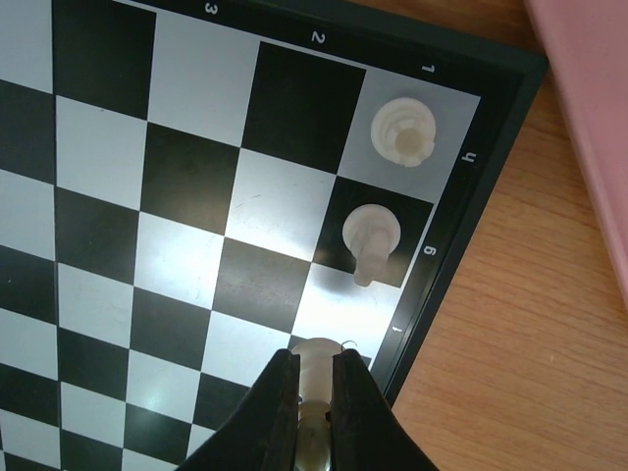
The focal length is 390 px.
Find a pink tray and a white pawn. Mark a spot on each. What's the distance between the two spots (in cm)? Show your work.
Pink tray: pixel (583, 33), depth ~ 10.9 cm
White pawn: pixel (371, 230), depth ~ 11.5 cm
Difference in the image plane ~ 8.2 cm
Depth difference = 11.5 - 10.9 = 0.6 cm
Distance = sqrt(difference in the image plane**2 + depth difference**2) = sqrt(8.2**2 + 0.6**2) = 8.2 cm
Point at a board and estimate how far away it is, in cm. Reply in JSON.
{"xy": [190, 159], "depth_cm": 12.5}
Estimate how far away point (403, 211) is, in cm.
12.1
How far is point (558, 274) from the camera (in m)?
0.139
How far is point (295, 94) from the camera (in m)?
0.113
